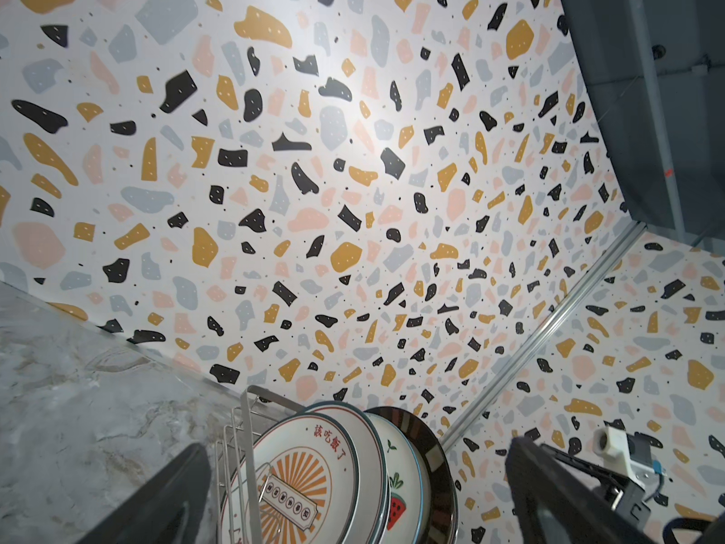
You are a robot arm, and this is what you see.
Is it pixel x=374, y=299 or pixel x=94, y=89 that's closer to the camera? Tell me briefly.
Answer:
The nearer one is pixel x=94, y=89.
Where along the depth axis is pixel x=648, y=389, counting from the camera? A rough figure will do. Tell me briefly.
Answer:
Looks like 72 cm.
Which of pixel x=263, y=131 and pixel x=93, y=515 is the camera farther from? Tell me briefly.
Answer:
That's pixel x=263, y=131.
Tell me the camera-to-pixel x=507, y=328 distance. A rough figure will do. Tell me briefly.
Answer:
Pixel x=507, y=328 sits about 87 cm away.
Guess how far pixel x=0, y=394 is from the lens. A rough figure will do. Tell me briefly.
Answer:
30 cm from the camera.
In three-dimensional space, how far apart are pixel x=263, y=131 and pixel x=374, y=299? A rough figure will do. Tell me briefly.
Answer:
Roughly 37 cm.
